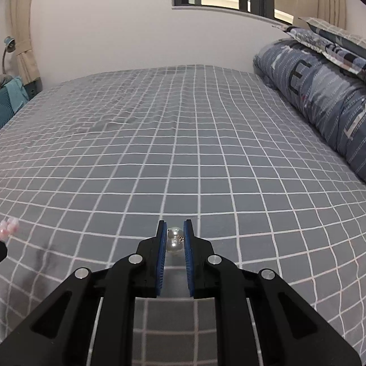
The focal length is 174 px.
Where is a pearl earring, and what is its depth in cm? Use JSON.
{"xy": [174, 240], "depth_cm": 12.0}
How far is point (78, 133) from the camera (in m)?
0.42
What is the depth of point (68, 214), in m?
0.22
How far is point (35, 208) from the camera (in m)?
0.23
